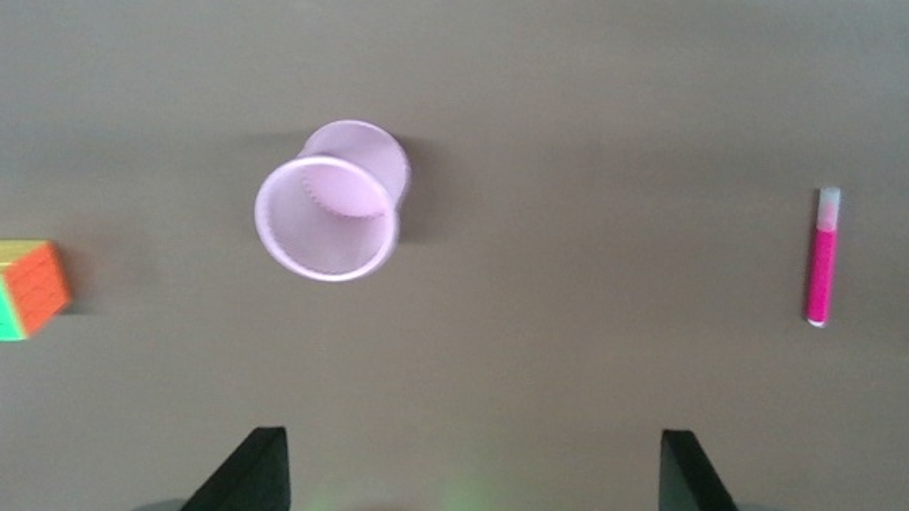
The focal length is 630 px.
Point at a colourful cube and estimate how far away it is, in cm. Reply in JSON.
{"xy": [23, 289], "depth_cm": 49.4}
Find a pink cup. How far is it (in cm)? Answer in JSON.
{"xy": [330, 219], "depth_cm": 49.9}
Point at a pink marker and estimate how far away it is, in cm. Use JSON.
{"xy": [824, 258], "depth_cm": 54.1}
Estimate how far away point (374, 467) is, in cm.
63.6
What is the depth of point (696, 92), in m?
0.485
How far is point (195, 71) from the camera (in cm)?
46.7
